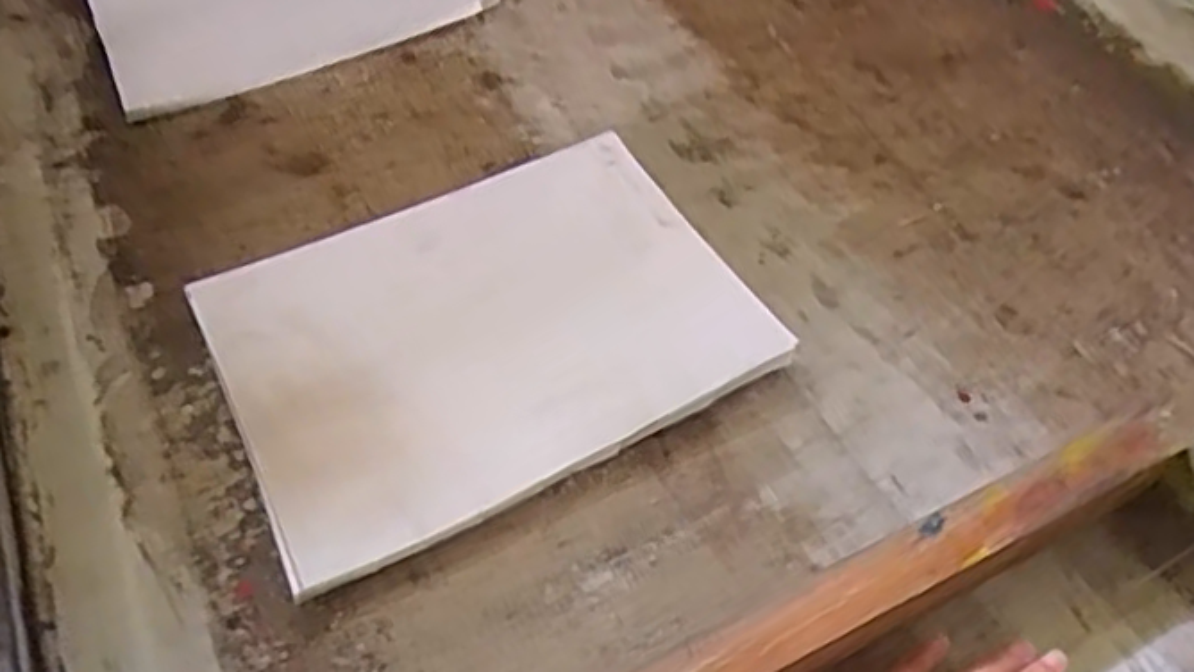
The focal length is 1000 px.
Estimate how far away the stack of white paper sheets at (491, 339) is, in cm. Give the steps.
Endpoints: (270, 525), (794, 335)
Real size ≈ 30.1 cm
Size in the image = √((794 − 270)² + (525 − 335)²) = 557 px
Depth = focal length × real size ÷ size in the image = 1000 × 30.1 ÷ 557 = 54.0 cm
